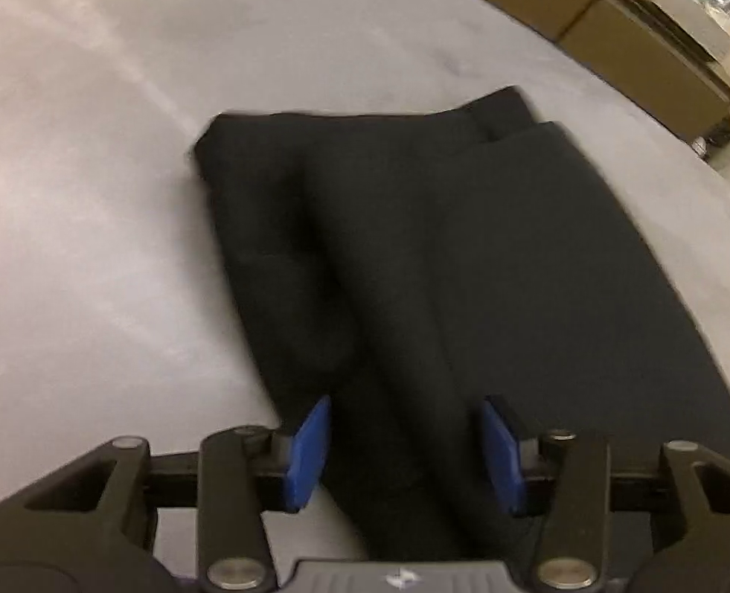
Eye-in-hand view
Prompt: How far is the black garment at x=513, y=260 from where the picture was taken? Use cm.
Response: roughly 20.7 cm

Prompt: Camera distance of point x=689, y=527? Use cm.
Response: roughly 6.3 cm

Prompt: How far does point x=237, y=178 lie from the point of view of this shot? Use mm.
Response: roughly 171 mm

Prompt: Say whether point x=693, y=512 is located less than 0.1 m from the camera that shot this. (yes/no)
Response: yes

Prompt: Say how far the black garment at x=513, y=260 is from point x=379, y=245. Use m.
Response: roughly 0.069 m

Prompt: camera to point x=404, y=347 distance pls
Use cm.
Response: roughly 14.9 cm

